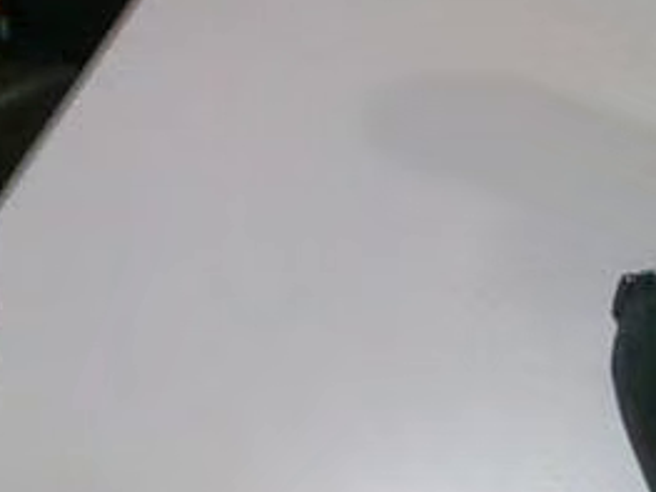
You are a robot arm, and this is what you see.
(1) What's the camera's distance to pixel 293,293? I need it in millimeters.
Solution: Depth: 324 millimeters.
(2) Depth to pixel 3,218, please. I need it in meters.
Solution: I'd estimate 0.364 meters.
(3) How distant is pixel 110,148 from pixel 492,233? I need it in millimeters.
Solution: ~157 millimeters
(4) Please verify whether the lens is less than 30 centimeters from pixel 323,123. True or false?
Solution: False.
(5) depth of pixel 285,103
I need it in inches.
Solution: I'd estimate 17.0 inches.
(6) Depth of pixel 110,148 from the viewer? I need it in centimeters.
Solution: Looks like 40.6 centimeters.
